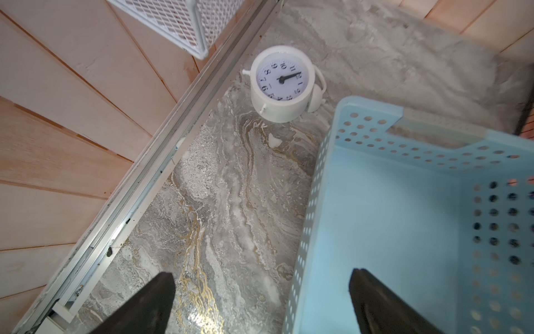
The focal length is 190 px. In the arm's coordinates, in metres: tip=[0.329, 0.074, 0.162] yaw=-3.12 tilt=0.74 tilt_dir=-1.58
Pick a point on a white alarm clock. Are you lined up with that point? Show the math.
White alarm clock: pixel (286, 93)
Going straight down, the gripper lands at: (259, 246)
Offset right in the picture ≈ 0.036 m
Offset up in the picture ≈ 0.179 m
Picture right, in the arm's axes = (cos(yaw), sin(yaw)) = (cos(-3.12), sin(-3.12)) = (-1.000, -0.022)
Picture up, in the arm's axes = (-sin(yaw), cos(yaw)) = (0.022, -1.000)
Move = offset right × picture right + offset up × picture up = 0.036 × (-1.000, -0.022) + 0.179 × (0.022, -1.000) = (-0.032, -0.180) m
Target = tip + move = (0.329, 0.074) + (-0.032, -0.180) = (0.297, -0.106) m
Distance to move = √((-0.032)² + (-0.180)²) = 0.183 m
Lined up (within 0.02 m)? 0.183 ≥ 0.02, so no
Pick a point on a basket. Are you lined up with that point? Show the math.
Basket: pixel (420, 212)
Going straight down, the gripper lands at: (259, 246)
Offset right in the picture ≈ 0.209 m
Offset up in the picture ≈ 0.037 m
Picture right, in the arm's axes = (cos(yaw), sin(yaw)) = (cos(-3.12), sin(-3.12)) = (-1.000, -0.022)
Picture up, in the arm's axes = (-sin(yaw), cos(yaw)) = (0.022, -1.000)
Move = offset right × picture right + offset up × picture up = 0.209 × (-1.000, -0.022) + 0.037 × (0.022, -1.000) = (-0.208, -0.042) m
Target = tip + move = (0.329, 0.074) + (-0.208, -0.042) = (0.121, 0.032) m
Distance to move = √((-0.208)² + (-0.042)²) = 0.212 m
Lined up (within 0.02 m)? 0.212 ≥ 0.02, so no
